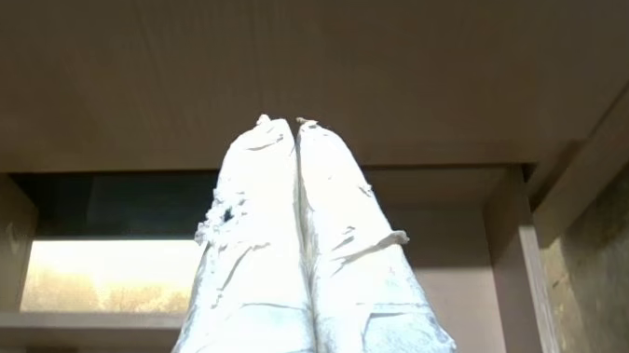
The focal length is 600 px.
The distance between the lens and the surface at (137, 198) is 860 mm.
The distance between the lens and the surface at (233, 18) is 443 mm.
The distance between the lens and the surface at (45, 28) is 441 mm.
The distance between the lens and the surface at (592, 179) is 694 mm.
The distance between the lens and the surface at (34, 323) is 628 mm.
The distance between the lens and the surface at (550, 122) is 590 mm.
